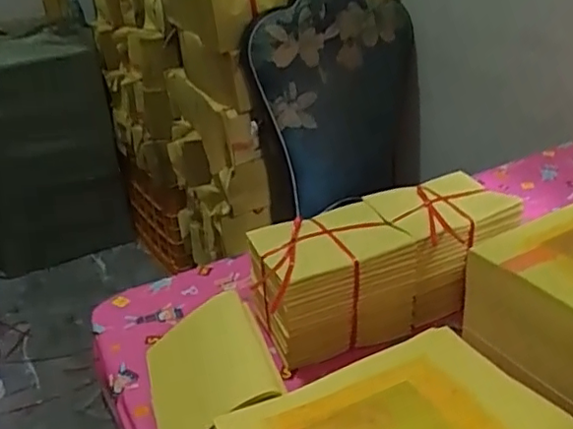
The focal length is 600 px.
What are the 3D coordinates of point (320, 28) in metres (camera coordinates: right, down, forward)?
(0.074, -0.407, 1.317)

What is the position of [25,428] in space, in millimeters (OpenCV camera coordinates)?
(-691, 566, 1598)

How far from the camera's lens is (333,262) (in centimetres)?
62.6

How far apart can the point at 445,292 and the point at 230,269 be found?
30.6 centimetres

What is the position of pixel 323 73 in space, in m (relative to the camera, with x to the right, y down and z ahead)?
(0.084, -0.321, 1.374)

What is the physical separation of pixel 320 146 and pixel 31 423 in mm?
1064

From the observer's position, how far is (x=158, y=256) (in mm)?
2280

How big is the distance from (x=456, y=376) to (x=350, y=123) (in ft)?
3.470

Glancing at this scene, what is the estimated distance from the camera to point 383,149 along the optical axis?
166.2 cm

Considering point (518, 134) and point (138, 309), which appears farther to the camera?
point (518, 134)

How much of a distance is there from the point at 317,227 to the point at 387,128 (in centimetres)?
97.0

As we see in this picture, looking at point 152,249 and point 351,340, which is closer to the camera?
point 351,340

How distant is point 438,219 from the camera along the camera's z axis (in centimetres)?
69.7

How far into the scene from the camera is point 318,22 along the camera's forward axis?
51.15 inches

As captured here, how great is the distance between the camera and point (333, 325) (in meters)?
0.663

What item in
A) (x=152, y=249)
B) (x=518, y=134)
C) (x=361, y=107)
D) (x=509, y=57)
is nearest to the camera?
(x=361, y=107)

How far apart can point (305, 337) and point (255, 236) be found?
124 millimetres

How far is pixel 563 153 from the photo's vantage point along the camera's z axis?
1.107 metres

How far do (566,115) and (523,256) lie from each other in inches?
55.54

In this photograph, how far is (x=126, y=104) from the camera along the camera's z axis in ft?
6.824

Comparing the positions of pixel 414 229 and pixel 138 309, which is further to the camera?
pixel 138 309

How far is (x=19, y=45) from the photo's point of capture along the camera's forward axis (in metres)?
2.202

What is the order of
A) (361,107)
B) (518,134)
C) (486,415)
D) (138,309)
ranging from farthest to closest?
(518,134) > (361,107) > (138,309) > (486,415)
